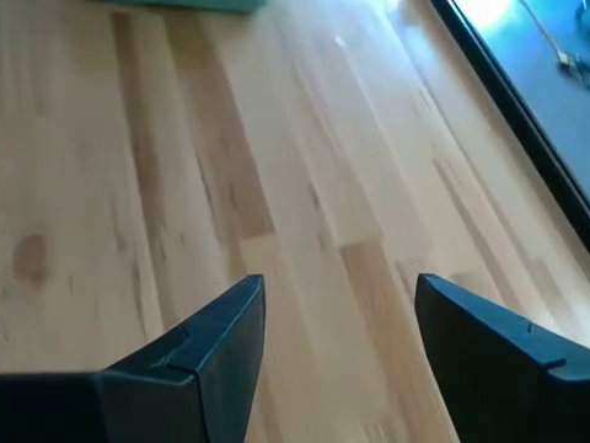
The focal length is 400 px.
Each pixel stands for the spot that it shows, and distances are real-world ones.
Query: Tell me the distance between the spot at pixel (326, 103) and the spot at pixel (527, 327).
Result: roughly 32.9 cm
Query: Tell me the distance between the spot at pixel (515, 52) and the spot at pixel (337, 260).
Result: roughly 280.5 cm
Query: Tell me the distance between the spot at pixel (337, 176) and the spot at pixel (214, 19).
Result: roughly 19.6 cm
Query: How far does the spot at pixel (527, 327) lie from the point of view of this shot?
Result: roughly 7.2 cm
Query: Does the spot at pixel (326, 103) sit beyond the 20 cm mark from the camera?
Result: yes
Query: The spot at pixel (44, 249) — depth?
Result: roughly 24.0 cm
